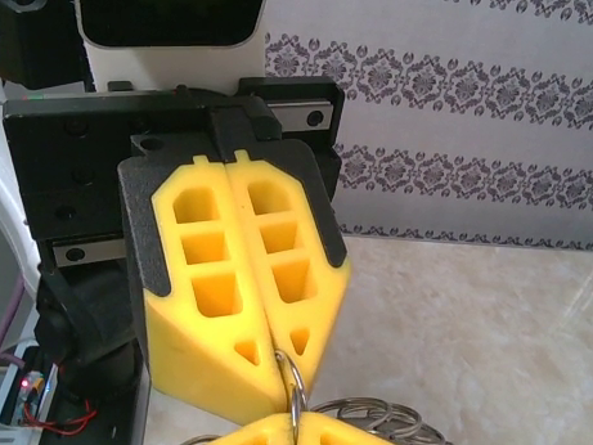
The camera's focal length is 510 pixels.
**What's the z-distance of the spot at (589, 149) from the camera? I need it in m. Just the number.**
0.75

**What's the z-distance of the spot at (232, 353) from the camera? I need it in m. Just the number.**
0.10

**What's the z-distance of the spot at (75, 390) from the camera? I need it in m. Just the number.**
0.41

